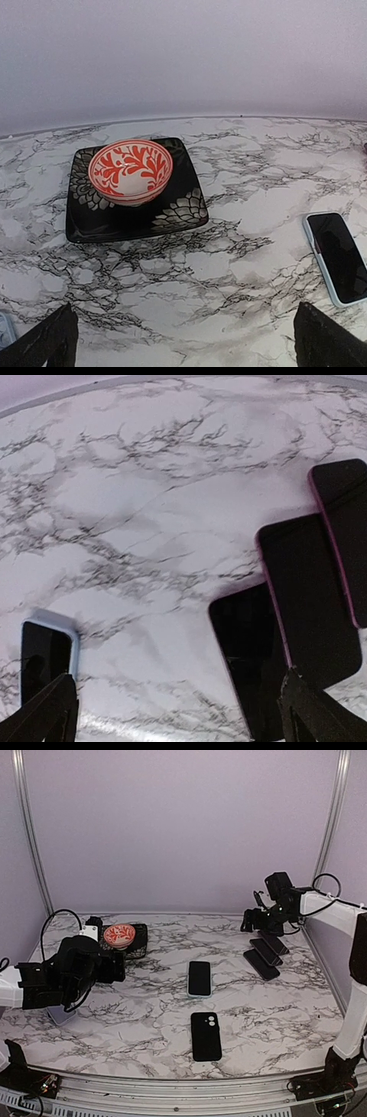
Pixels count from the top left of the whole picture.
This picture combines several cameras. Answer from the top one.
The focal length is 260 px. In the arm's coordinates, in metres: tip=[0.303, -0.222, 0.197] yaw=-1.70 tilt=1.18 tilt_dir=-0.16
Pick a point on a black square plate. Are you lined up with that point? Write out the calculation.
Black square plate: at (178, 217)
Going straight down, the gripper lands at: (175, 362)
Offset right in the image ≈ 0.002 m
Offset up in the image ≈ 0.187 m
Image right, in the arm's axes = (cos(yaw), sin(yaw)) = (cos(-1.70), sin(-1.70)) = (-0.129, -0.992)
Image up, in the arm's axes = (-sin(yaw), cos(yaw)) = (0.992, -0.129)
Move = offset right × image right + offset up × image up = 0.002 × (-0.129, -0.992) + 0.187 × (0.992, -0.129) = (0.185, -0.026) m
Goal = tip + move = (0.303, -0.222) + (0.185, -0.026) = (0.488, -0.248) m
Length of the move = √(0.185² + (-0.026)²) = 0.187 m
Lined up (within 0.02 m)? 0.187 ≥ 0.02, so no
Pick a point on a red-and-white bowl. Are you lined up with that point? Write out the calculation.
Red-and-white bowl: at (129, 169)
Going straight down, the gripper lands at: (175, 362)
Offset right in the image ≈ -0.073 m
Offset up in the image ≈ 0.262 m
Image right, in the arm's axes = (cos(yaw), sin(yaw)) = (cos(-1.70), sin(-1.70)) = (-0.129, -0.992)
Image up, in the arm's axes = (-sin(yaw), cos(yaw)) = (0.992, -0.129)
Move = offset right × image right + offset up × image up = -0.073 × (-0.129, -0.992) + 0.262 × (0.992, -0.129) = (0.269, 0.039) m
Goal = tip + move = (0.303, -0.222) + (0.269, 0.039) = (0.572, -0.183) m
Length of the move = √(0.269² + 0.039²) = 0.272 m
Lined up (within 0.02 m)? 0.272 ≥ 0.02, so no
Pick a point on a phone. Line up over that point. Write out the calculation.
Phone: at (339, 257)
Going straight down, the gripper lands at: (175, 362)
Offset right in the image ≈ 0.228 m
Offset up in the image ≈ 0.114 m
Image right, in the arm's axes = (cos(yaw), sin(yaw)) = (cos(-1.70), sin(-1.70)) = (-0.129, -0.992)
Image up, in the arm's axes = (-sin(yaw), cos(yaw)) = (0.992, -0.129)
Move = offset right × image right + offset up × image up = 0.228 × (-0.129, -0.992) + 0.114 × (0.992, -0.129) = (0.084, -0.241) m
Goal = tip + move = (0.303, -0.222) + (0.084, -0.241) = (0.387, -0.463) m
Length of the move = √(0.084² + (-0.241)²) = 0.255 m
Lined up to begin with (within 0.02 m)? 0.255 ≥ 0.02, so no
